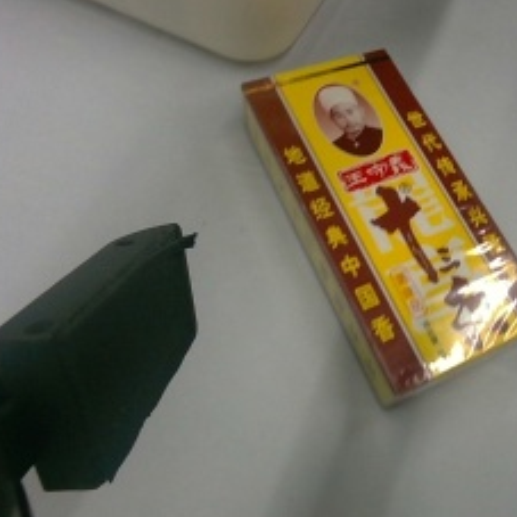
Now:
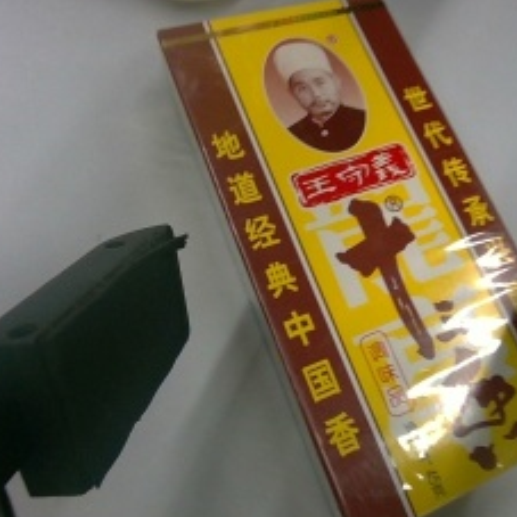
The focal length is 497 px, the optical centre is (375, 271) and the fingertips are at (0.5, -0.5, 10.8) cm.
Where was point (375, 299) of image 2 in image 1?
[398, 247]
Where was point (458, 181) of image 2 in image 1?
[447, 172]
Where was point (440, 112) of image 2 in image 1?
[432, 127]
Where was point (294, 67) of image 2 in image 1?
[332, 102]
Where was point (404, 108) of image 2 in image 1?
[408, 126]
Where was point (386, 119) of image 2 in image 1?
[396, 134]
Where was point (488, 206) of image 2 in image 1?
[468, 187]
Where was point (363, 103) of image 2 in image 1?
[380, 124]
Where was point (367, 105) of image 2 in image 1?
[383, 125]
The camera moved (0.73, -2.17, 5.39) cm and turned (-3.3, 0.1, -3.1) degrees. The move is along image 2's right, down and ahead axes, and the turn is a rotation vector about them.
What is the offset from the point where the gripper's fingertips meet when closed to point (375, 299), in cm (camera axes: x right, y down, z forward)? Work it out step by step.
Same point in image 1: (398, 247)
Lens distortion: small
Without the rotation = (398, 247) rotated by (3.3, -0.1, 3.1) degrees = (399, 219)
Shift in y = 219 - 299 = -80 px
Pixels from centre = 219 - 271 = -52 px
Depth = (focal length × move down - pixels from centre × move ahead) / shift = (497 × (-2.17) - (-52) × 5.39) / (-80) = (-1078.49 - (-280.28)) / (-80) = -798.21 / (-80) = 10.0 cm
Right of the camera = (x - centre x) × depth / focal length = (375 - 375) × 10.0 / 497 = 0.0 cm
Down from the camera = (y - centre y) × depth / focal length = (299 - 271) × 10.0 / 497 = 0.6 cm
Offset = (right, down, depth) - fingertips = (0.0, 0.6, 10.0) - (0.5, -0.5, 10.8) = (-0.5, 1.1, -0.8) cm
Is that point where the fingertips would close? yes
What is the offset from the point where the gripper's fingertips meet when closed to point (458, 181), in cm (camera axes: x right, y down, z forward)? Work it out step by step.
Same point in image 1: (447, 172)
Lens distortion: small
Without the rotation = (447, 172) rotated by (3.3, -0.1, 3.1) degrees = (453, 146)
Shift in y = 146 - 181 = -35 px
Pixels from centre = 146 - 271 = -125 px
Depth = (focal length × move down - pixels from centre × move ahead) / shift = (497 × (-2.17) - (-125) × 5.39) / (-35) = (-1078.49 - (-673.75)) / (-35) = -404.74 / (-35) = 11.6 cm
Right of the camera = (x - centre x) × depth / focal length = (458 - 375) × 11.6 / 497 = 1.9 cm
Down from the camera = (y - centre y) × depth / focal length = (181 - 271) × 11.6 / 497 = -2.1 cm
Offset = (right, down, depth) - fingertips = (1.9, -2.1, 11.6) - (0.5, -0.5, 10.8) = (1.4, -1.6, 0.8) cm
Is that point where the fingertips would close? maybe
